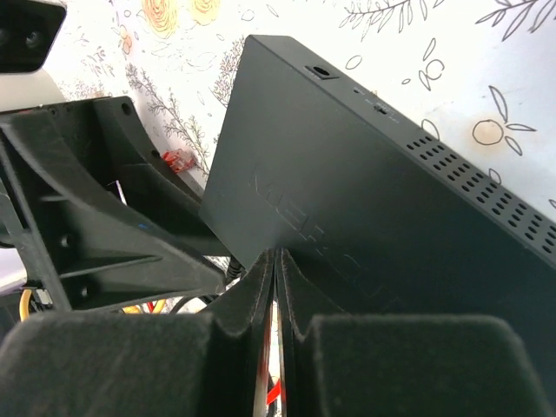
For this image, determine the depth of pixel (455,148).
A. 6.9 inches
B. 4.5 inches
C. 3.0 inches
B
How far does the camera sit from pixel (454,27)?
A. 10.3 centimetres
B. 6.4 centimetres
A
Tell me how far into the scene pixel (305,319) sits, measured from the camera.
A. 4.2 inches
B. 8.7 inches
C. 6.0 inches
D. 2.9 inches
D
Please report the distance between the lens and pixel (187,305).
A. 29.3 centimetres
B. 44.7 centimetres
A
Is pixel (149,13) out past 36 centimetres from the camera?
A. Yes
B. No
B
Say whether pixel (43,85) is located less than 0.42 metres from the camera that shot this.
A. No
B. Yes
B
